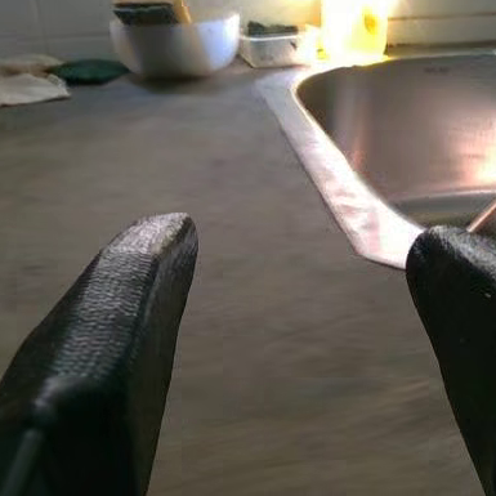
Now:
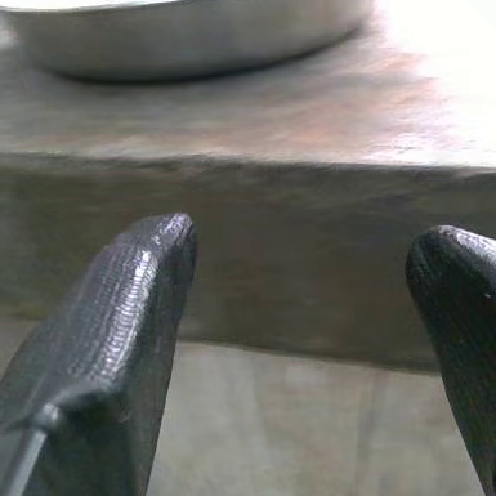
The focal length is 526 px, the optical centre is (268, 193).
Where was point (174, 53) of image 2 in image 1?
out of view
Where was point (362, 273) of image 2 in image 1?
out of view
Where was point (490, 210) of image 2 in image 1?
out of view
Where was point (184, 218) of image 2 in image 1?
on the gripper
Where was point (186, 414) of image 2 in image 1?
out of view
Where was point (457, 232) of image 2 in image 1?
on the gripper
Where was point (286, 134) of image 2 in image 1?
out of view
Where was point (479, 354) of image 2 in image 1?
on the gripper
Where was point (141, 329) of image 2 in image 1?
on the gripper
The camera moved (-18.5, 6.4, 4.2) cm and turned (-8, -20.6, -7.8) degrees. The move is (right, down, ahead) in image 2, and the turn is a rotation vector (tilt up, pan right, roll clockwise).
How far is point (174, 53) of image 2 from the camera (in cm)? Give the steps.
Same point in image 1: out of view, so can't triangulate
Depth ≈ 18.1 cm
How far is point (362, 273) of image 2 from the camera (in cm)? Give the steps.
Same point in image 1: out of view, so can't triangulate
Depth ≈ 14.7 cm
